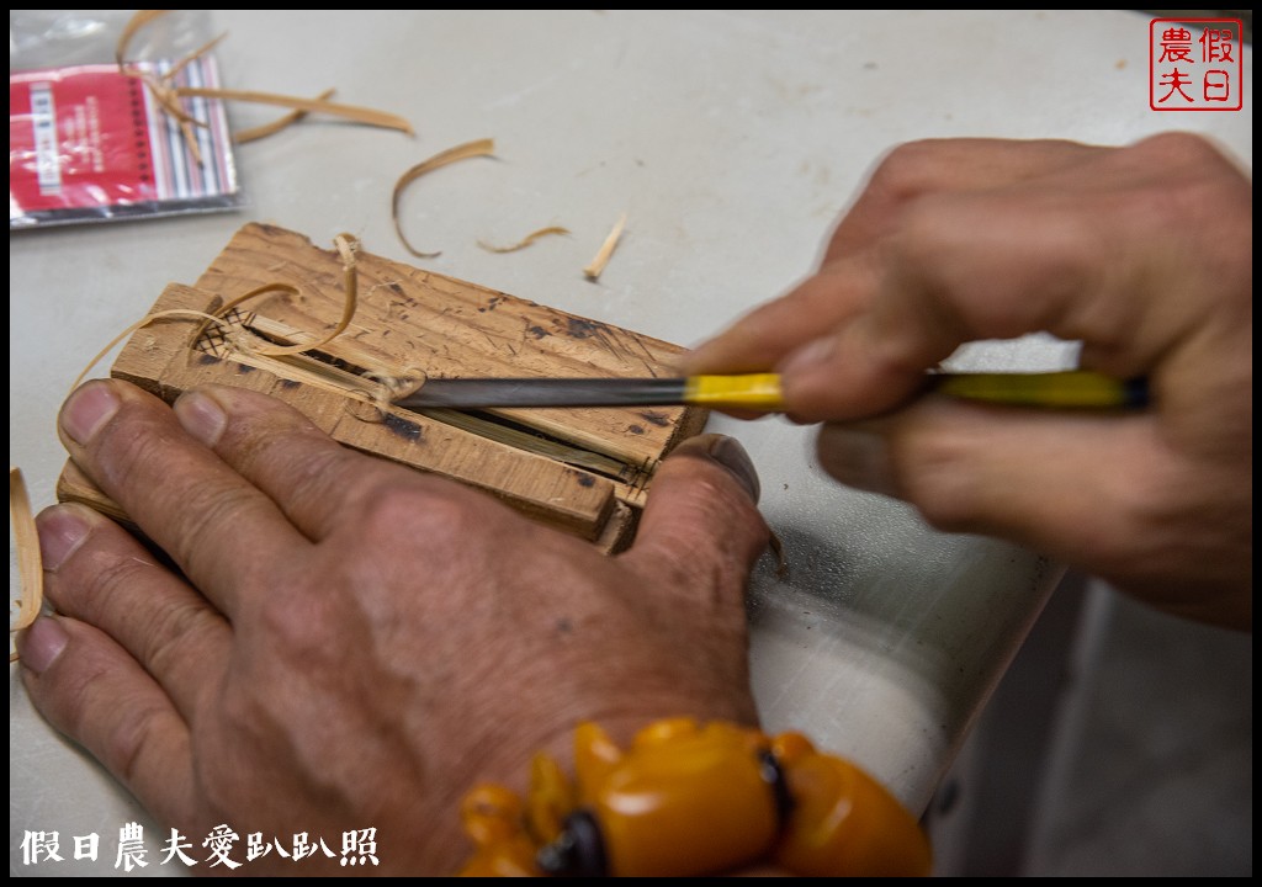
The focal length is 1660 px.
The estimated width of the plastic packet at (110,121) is 7.2 cm.
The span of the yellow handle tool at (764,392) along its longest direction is 16.2 cm.
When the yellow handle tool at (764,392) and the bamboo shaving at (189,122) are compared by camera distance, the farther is the bamboo shaving.
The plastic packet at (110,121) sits 48.0 cm from the camera.
